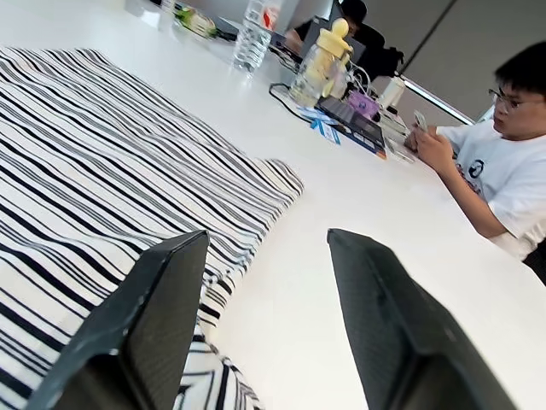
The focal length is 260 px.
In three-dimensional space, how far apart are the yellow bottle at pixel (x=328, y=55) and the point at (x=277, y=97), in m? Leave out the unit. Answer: 0.154
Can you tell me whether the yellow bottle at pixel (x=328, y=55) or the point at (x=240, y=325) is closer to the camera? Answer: point at (x=240, y=325)
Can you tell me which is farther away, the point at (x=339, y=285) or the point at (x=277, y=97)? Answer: point at (x=277, y=97)
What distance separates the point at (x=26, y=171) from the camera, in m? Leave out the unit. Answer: 0.175
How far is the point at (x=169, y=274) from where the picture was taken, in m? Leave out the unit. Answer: 0.069
